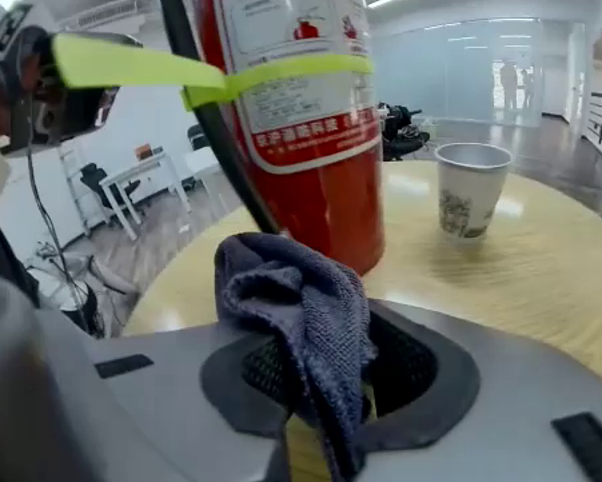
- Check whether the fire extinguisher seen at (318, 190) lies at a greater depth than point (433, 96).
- No.
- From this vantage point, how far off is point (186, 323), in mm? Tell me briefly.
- From the viewpoint of this photo, point (186, 323) is 183 millimeters away.
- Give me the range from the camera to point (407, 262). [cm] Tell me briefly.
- The estimated depth of point (407, 262) from the camera is 17.2 centimeters.
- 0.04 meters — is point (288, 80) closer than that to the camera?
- No.
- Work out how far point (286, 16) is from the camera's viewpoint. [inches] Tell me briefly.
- Looking through the camera, point (286, 16) is about 2.7 inches away.
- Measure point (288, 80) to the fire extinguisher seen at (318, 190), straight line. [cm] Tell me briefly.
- The 3D distance between point (288, 80) and the fire extinguisher seen at (318, 190) comes to 6.7 centimeters.
